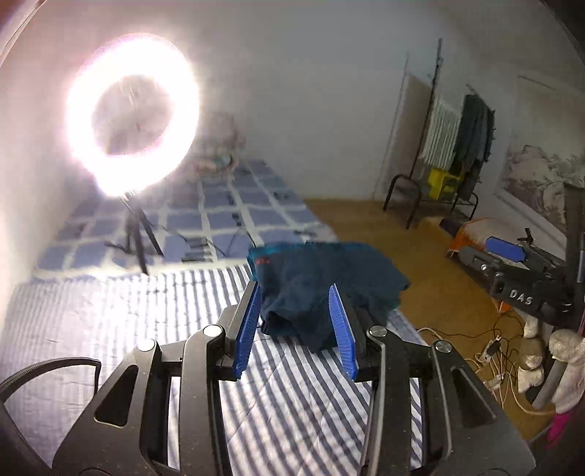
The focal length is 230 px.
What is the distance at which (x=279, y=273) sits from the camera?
0.443 meters

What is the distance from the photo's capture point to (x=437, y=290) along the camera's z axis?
1.090 metres

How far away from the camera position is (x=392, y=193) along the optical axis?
2.053m

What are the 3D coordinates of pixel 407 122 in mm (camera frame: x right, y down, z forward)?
(1165, -1121, 1846)

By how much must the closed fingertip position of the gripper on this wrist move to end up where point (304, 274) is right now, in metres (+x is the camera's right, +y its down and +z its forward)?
(0.025, 0.048, 0.318)

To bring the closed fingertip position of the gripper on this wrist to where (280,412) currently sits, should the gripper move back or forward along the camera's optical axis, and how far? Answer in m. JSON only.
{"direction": "forward", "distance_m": 0.127}

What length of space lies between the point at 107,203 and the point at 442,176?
98.04 inches

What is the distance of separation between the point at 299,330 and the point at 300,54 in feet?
5.548

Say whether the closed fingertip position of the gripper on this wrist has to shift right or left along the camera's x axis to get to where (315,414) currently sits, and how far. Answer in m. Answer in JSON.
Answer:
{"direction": "right", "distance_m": 0.035}

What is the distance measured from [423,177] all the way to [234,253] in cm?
203.5

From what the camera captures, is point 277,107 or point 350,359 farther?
point 277,107

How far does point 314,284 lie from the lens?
43.2 cm

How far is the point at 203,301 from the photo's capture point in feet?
1.387

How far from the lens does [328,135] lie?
5.494 feet

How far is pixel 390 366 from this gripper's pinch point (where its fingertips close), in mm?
80

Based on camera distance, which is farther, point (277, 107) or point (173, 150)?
point (277, 107)

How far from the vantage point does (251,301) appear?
99 mm

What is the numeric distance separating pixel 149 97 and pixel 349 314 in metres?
0.451

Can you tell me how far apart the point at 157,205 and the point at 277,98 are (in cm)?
114.3

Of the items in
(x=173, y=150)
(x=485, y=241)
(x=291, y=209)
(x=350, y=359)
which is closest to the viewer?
(x=350, y=359)

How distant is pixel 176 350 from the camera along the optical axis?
0.220 ft

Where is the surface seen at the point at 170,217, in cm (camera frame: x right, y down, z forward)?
(-41.4, -5.4, 68.2)

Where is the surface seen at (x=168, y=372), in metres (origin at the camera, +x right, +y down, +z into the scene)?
(-0.046, 0.052, 0.062)

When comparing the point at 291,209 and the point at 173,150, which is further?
the point at 291,209

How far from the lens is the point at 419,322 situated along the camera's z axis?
0.865 m

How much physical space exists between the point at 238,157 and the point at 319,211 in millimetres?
868

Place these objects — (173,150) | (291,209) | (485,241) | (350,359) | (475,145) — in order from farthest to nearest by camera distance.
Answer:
(475,145) > (485,241) > (291,209) > (173,150) > (350,359)
